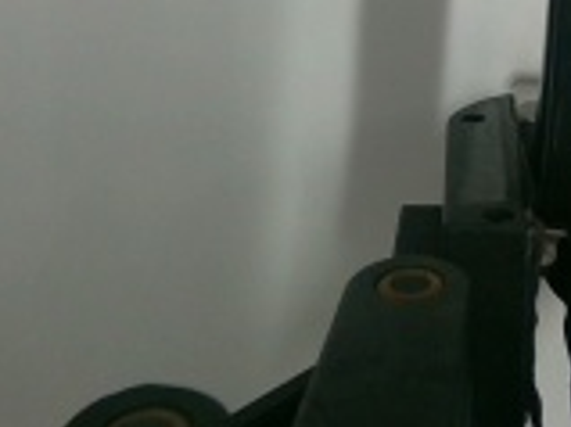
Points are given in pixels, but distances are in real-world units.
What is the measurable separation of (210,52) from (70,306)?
4.2 centimetres

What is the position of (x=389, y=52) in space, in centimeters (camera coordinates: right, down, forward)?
(1.2, -1.9, 9.2)

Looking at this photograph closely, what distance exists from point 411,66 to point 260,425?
43 millimetres

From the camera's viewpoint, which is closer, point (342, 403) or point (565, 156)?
point (342, 403)

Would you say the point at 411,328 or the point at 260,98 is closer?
the point at 411,328

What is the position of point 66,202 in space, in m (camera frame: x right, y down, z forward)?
(-0.029, -0.002, 0.118)

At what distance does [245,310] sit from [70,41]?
0.146ft

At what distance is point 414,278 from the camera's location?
0.246 ft

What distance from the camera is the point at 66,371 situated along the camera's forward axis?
0.371ft

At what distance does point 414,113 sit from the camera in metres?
0.09

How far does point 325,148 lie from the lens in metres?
0.10

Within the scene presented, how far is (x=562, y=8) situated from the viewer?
0.08 meters

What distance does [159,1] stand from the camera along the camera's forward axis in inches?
4.30

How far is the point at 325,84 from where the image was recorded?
0.342ft

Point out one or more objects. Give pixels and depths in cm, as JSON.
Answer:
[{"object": "white lid", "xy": [152, 34], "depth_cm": 11.0}]

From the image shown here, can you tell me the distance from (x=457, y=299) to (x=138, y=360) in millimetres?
46

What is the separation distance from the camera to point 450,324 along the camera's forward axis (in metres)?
0.07

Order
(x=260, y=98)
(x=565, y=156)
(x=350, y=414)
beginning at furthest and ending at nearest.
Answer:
(x=260, y=98) > (x=565, y=156) > (x=350, y=414)
